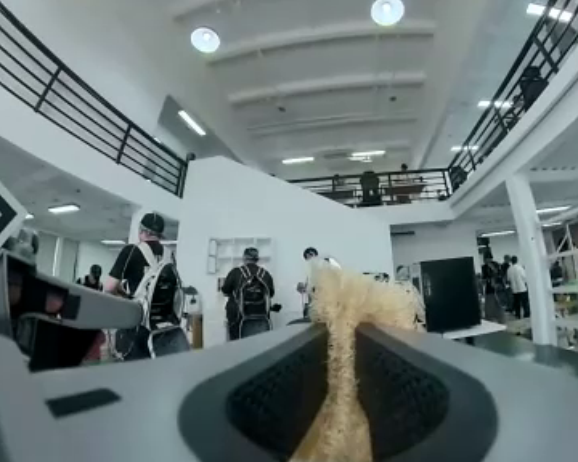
The camera is separated from the sponge near (347,316) by 0.11 m.
Pixel (378,427) sits 0.09 m from the camera.
Measured point to point, the sponge near (347,316) and pixel (546,263) are 3.59 m apart.
From where the picture was taken, pixel (135,191) is about 3.81 m away.
Pixel (371,186) lies at roughly 5.22 m from the camera.
